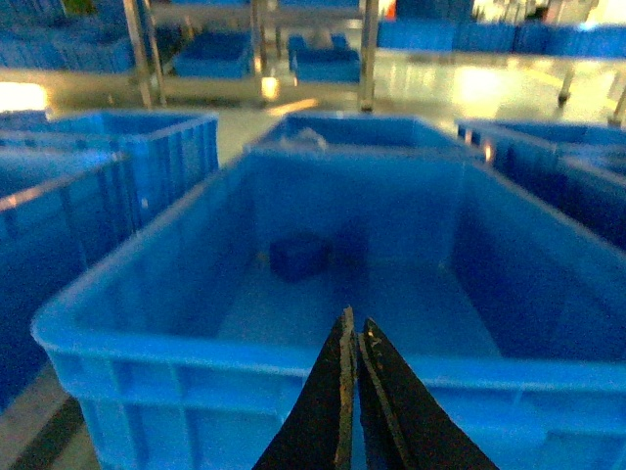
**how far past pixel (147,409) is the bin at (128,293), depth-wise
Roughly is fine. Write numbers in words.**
six centimetres

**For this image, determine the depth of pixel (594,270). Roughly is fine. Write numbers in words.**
twenty-seven centimetres

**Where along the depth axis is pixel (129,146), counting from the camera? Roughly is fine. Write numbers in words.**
sixty-two centimetres

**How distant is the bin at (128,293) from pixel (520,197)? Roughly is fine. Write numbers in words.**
thirty-five centimetres

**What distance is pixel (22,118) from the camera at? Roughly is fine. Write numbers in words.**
ninety-three centimetres

